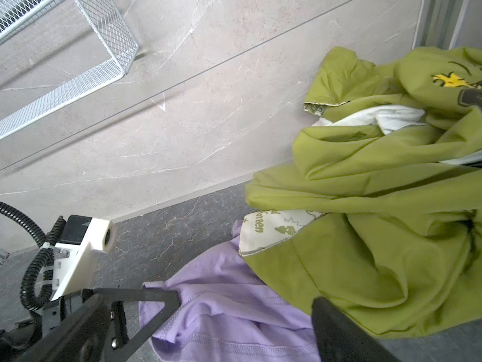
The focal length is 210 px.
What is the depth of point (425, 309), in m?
0.194
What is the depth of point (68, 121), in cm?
42.1
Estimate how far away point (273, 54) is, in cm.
35.1
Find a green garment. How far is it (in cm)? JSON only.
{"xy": [409, 253], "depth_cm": 18.8}
